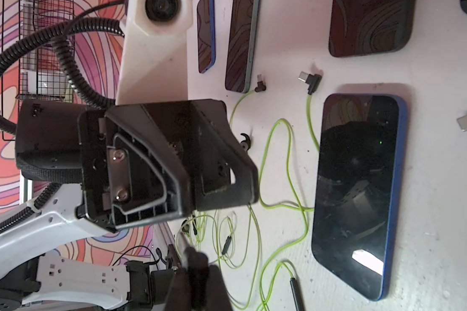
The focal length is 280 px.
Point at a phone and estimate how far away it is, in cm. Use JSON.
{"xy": [362, 151], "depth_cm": 23.6}
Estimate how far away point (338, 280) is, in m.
0.259
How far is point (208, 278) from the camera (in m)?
0.085
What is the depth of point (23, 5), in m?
0.684
